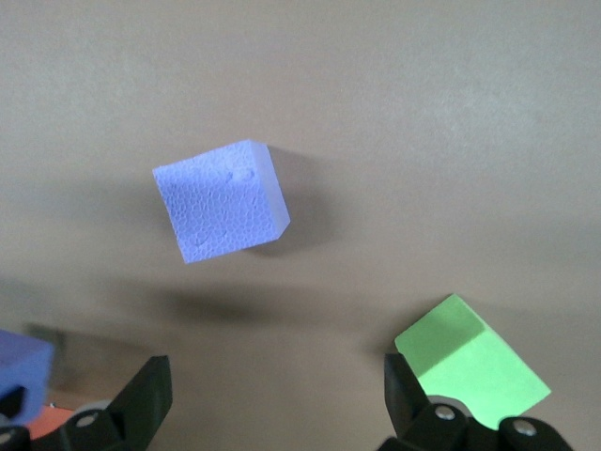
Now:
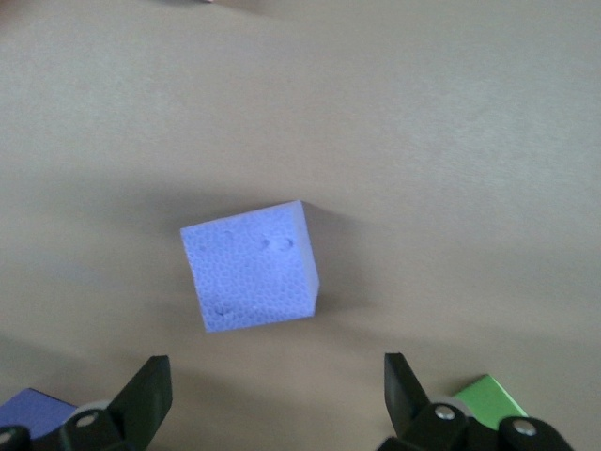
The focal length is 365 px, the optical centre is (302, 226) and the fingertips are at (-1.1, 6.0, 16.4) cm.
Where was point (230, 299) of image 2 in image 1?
[203, 230]
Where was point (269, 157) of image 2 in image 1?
[233, 106]
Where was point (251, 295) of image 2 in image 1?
[221, 225]
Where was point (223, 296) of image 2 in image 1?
[196, 228]
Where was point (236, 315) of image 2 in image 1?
[210, 244]
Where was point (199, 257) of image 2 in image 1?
[172, 194]
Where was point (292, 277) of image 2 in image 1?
[256, 204]
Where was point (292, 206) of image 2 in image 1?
[252, 140]
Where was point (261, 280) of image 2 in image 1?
[229, 210]
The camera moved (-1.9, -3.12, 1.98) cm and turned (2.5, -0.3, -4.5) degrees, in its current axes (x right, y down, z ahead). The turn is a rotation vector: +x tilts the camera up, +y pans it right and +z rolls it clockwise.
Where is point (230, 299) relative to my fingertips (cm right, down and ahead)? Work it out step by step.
Match in image 1: (203, 230)
Lens distortion: small
Without the rotation = (203, 230) rotated by (-2.5, 0.3, 4.5) degrees = (204, 238)
Parallax in y = 238 - 299 = -61 px
Pixels from centre = 238 - 226 = 12 px
Depth = (focal length * move down - pixels from centre * move ahead) / parallax = (365 * (-3.12) - 12 * 1.98) / (-61) = (-1138.8 - 23.76) / (-61) = -1162.56 / (-61) = 19.1 cm
Right of the camera = (x - centre x) * depth / focal length = (230 - 302) * 19.1 / 365 = -3.8 cm
Down from the camera = (y - centre y) * depth / focal length = (299 - 226) * 19.1 / 365 = 3.8 cm
Offset = (right, down, depth) - fingertips = (-3.8, 3.8, 19.1) - (-1.1, 6.0, 16.4) = (-2.7, -2.2, 2.7) cm
Would closing now pinch that exact spot? no
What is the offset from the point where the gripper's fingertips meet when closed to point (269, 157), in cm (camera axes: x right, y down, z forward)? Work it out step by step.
Match in image 1: (233, 106)
Lens distortion: small
Without the rotation = (233, 106) rotated by (-2.5, 0.3, 4.5) degrees = (245, 119)
Parallax in y = 119 - 157 = -38 px
Pixels from centre = 119 - 226 = -107 px
Depth = (focal length * move down - pixels from centre * move ahead) / parallax = (365 * (-3.12) - (-107) * 1.98) / (-38) = (-1138.8 - (-211.86)) / (-38) = -926.94 / (-38) = 24.4 cm
Right of the camera = (x - centre x) * depth / focal length = (269 - 302) * 24.4 / 365 = -2.2 cm
Down from the camera = (y - centre y) * depth / focal length = (157 - 226) * 24.4 / 365 = -4.6 cm
Offset = (right, down, depth) - fingertips = (-2.2, -4.6, 24.4) - (-1.1, 6.0, 16.4) = (-1.1, -10.6, 8.0) cm
Would closing now pinch that exact spot? no
